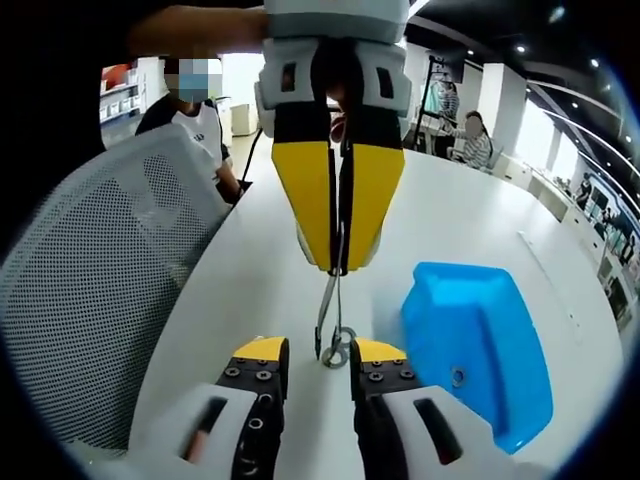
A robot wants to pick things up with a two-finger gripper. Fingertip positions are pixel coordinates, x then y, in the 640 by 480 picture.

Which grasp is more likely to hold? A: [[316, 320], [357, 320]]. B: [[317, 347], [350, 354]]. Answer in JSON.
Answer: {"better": "A", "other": "slips"}

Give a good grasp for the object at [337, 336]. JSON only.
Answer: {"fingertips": [[323, 322], [354, 327]]}

